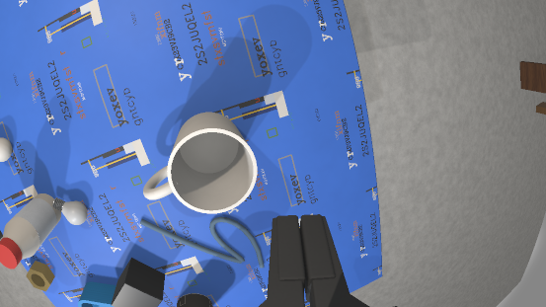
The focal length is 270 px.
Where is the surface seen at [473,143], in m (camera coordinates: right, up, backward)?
(1.540, 0.082, -1.707)

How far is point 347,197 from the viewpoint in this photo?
1.187ft

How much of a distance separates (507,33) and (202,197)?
8.670 ft

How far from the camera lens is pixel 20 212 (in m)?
0.202

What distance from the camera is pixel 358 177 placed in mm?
357

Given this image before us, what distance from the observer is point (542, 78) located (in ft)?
4.858

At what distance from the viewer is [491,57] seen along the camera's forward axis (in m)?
1.549

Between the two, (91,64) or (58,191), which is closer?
(91,64)

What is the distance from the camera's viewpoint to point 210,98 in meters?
0.281

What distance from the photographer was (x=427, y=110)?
1491 mm

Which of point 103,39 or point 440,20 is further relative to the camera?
point 440,20

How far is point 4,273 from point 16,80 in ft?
6.364

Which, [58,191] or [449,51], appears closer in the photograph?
[58,191]

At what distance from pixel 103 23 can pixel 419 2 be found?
166.2 centimetres

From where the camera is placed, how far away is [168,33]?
0.819ft

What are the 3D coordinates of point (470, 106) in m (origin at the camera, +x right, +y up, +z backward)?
(1.427, 0.348, -1.597)

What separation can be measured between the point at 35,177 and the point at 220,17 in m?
0.293
